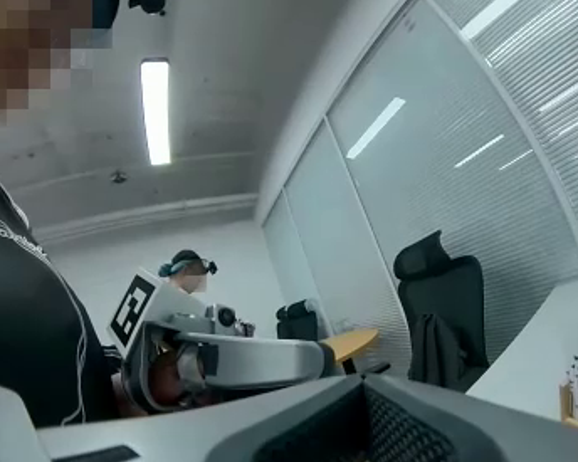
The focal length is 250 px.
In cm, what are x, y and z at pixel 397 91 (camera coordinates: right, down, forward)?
(56.4, -81.2, 126.8)

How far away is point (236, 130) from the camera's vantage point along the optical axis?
3.55m

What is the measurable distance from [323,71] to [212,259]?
2.76 m

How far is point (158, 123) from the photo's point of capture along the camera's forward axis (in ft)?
7.16

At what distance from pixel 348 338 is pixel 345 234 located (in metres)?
0.79

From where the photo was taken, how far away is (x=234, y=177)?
4.03 m

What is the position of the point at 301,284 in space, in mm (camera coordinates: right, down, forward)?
(129, 611, 2899)

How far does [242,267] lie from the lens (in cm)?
368.8

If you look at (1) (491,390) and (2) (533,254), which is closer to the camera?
(1) (491,390)

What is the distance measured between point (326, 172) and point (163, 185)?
2.77m

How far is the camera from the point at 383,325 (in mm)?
1660

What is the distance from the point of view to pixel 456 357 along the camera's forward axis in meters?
0.70

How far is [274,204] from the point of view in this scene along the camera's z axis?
319.7cm

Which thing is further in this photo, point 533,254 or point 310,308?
point 310,308

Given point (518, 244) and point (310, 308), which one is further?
point (310, 308)

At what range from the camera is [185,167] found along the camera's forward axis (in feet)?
11.97

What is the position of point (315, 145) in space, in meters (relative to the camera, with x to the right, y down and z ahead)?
(0.199, -0.735, 2.157)

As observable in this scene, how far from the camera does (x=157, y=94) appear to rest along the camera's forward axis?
1.91 metres

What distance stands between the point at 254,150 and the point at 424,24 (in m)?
2.77

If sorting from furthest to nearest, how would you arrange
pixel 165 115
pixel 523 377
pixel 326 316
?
pixel 326 316
pixel 165 115
pixel 523 377

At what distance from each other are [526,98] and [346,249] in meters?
1.53

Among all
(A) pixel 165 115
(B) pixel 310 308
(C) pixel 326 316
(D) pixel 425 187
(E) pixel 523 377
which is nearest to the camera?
(E) pixel 523 377

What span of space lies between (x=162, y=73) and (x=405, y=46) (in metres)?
1.65
